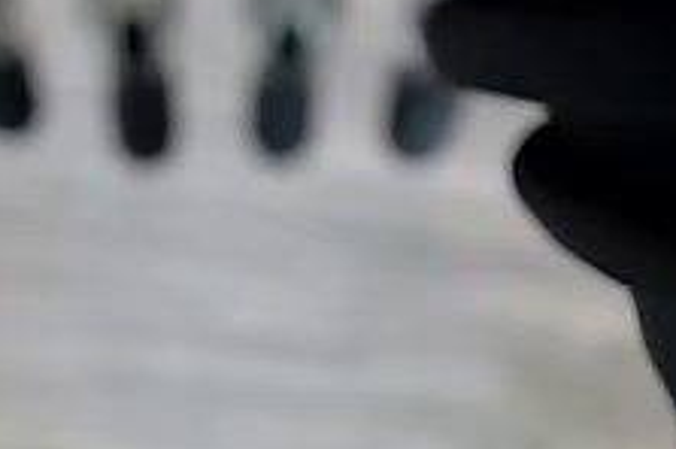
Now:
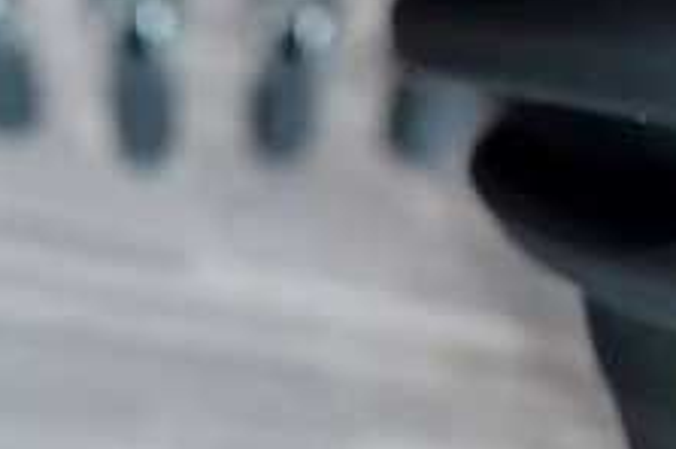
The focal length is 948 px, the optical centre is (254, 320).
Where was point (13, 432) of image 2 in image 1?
[213, 266]
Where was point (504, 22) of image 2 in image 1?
on the gripper
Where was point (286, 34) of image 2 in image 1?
on the gripper
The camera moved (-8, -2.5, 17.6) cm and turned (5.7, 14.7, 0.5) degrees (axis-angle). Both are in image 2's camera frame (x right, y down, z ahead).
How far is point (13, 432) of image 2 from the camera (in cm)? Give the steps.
Same point in image 1: (213, 266)
Lens distortion: small
Corrected for the turn = (213, 266) rotated by (-5.7, -14.7, -0.5) degrees = (-39, 362)
Parallax in y = 362 - 432 = -70 px
Pixels from centre = 362 - 320 = 42 px
Depth = (focal length · move down - pixels from centre · move ahead) / parallax = (948 · (-2.5) - 42 · 17.6) / (-70) = (-2370 - 739.2) / (-70) = -3109.2 / (-70) = 44.4 cm
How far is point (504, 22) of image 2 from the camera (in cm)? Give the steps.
Same point in image 1: it moves with the camera, so can't triangulate
Depth by eye ≈ 8.0 cm
